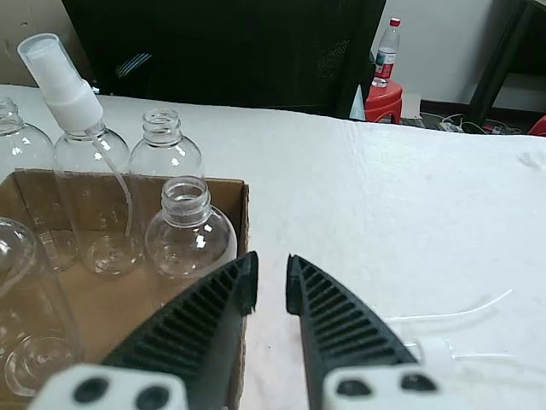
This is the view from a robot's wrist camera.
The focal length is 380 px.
Question: Pick the farther one: pixel (302,372) or pixel (368,382). Answer in JSON.
Answer: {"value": "pixel (302,372)"}

Question: Is it pixel (398,189) or pixel (73,341) that's closer to the camera? Answer in JSON.
Answer: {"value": "pixel (73,341)"}

Question: What's the depth of pixel (293,123) in this frame in inches? Answer in JSON.
Answer: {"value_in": 17.0}

